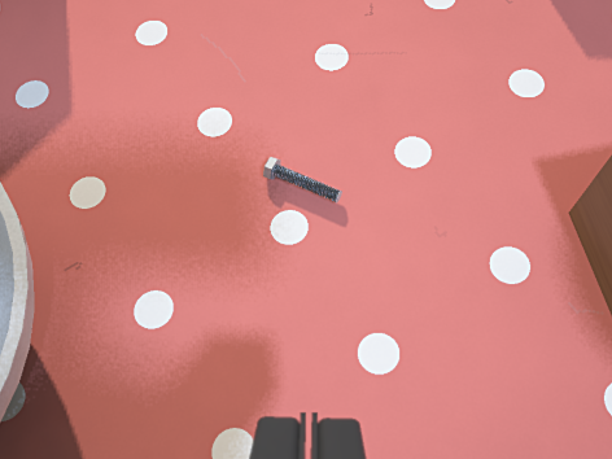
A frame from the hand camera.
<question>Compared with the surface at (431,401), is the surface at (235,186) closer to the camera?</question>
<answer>No</answer>
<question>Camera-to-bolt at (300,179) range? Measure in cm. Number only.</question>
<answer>18.1</answer>
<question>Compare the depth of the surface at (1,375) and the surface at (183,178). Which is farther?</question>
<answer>surface at (183,178)</answer>
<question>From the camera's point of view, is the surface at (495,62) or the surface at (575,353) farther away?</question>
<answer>surface at (495,62)</answer>
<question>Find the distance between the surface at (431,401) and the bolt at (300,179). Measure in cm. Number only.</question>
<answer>7.2</answer>
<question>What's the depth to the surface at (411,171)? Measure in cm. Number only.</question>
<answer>18.6</answer>
